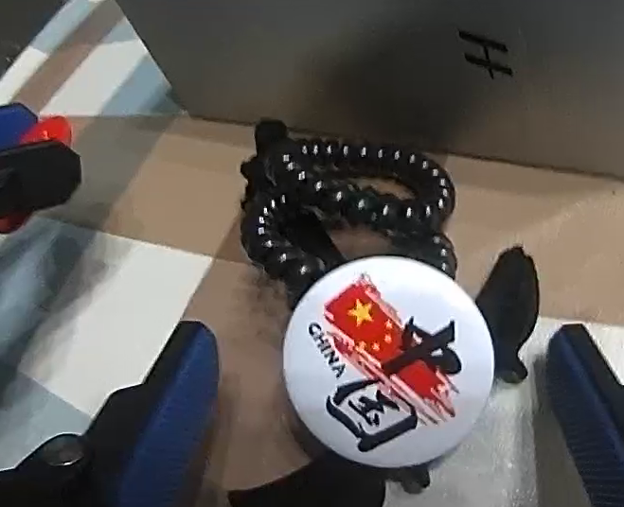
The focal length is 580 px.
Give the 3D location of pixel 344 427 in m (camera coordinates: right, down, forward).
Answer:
(0.006, 0.035, 0.113)

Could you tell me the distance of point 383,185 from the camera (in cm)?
17.3

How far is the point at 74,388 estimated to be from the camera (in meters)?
0.177

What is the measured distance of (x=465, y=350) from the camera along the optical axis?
0.107 m

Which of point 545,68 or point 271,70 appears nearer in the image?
point 545,68

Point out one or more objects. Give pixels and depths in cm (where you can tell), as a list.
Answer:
- white badge [386,361]: 11.1 cm
- coiled black hair tie [351,203]

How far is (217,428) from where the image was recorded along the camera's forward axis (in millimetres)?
148

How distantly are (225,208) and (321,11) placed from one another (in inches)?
3.01

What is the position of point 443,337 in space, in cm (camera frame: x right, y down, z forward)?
(2.5, 1.6, 10.8)

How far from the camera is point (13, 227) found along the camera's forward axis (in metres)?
0.162

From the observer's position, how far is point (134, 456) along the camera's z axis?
8.1 cm

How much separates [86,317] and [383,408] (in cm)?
12.4

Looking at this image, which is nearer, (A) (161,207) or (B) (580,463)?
(B) (580,463)

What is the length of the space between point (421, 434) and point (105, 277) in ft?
0.443

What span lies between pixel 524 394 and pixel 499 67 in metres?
0.078

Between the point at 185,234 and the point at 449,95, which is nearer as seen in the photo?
the point at 449,95

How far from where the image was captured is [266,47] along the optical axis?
173 millimetres

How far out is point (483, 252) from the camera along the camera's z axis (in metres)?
0.147
